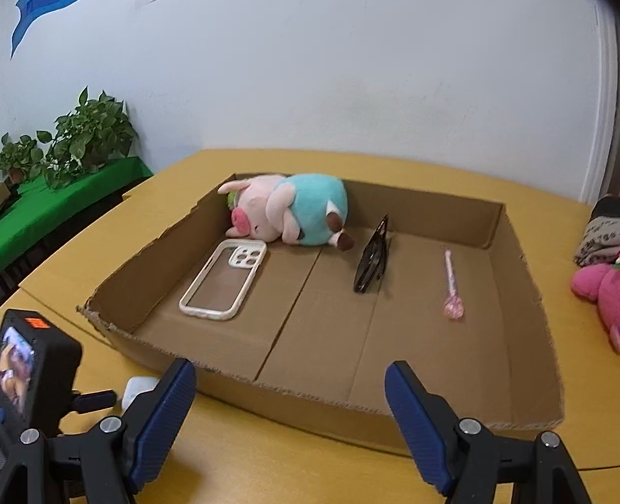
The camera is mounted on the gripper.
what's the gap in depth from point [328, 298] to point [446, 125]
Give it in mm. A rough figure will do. 409
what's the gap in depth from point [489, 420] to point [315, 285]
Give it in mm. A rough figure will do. 168
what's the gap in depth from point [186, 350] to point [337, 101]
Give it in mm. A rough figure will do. 530
